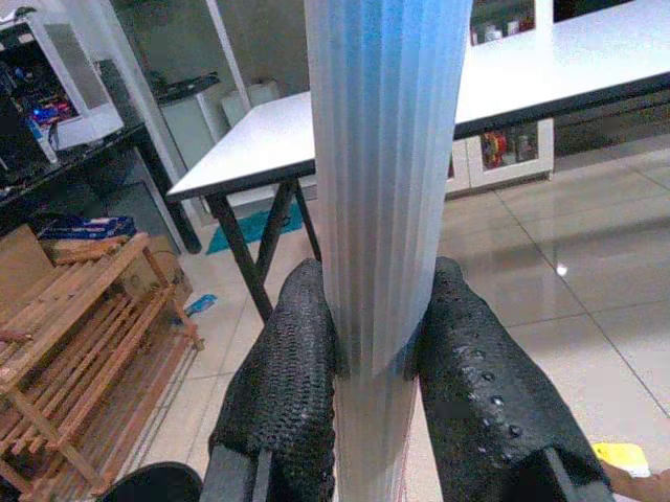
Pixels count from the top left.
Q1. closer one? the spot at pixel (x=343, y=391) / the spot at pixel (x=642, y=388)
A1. the spot at pixel (x=343, y=391)

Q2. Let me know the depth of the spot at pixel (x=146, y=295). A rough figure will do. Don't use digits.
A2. one hundred forty-one centimetres

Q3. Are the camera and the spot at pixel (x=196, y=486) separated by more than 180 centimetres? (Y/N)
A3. N

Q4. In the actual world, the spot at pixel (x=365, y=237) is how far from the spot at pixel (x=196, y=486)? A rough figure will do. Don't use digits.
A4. eighty-eight centimetres

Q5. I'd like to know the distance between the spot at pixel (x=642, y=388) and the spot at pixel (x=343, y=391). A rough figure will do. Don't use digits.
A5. one hundred eleven centimetres

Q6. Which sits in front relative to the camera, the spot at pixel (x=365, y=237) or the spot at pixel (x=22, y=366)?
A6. the spot at pixel (x=365, y=237)

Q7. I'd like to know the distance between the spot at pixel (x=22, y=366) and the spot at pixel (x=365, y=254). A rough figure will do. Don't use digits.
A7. one hundred five centimetres

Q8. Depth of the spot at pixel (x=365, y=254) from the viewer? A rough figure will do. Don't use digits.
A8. seven centimetres

